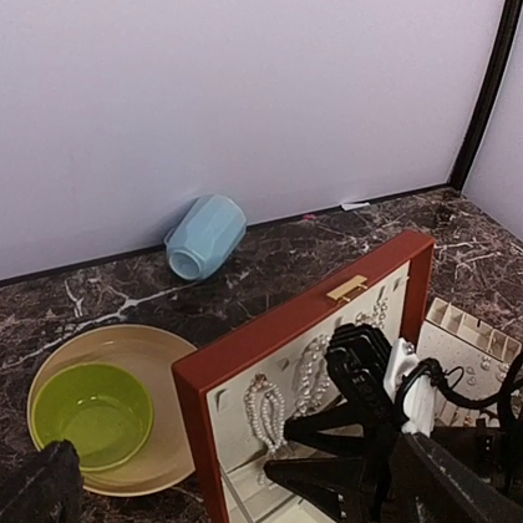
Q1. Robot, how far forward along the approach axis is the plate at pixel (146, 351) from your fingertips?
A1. The plate at pixel (146, 351) lies ahead of the gripper tips, along the gripper axis, by 30.5 cm.

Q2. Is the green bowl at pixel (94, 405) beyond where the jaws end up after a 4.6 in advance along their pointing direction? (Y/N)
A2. Y

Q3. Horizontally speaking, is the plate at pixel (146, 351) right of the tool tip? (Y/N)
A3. N

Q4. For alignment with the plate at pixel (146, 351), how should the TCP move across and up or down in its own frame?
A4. Aligning the claw with the plate at pixel (146, 351) in gripper coordinates takes 9.6 cm to the left and 21.4 cm down.

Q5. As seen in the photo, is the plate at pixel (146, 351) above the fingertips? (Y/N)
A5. Y.

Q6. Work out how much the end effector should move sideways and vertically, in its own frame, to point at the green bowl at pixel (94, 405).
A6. Aligning the claw with the green bowl at pixel (94, 405) in the gripper's frame takes 13.8 cm to the left and 22.3 cm down.

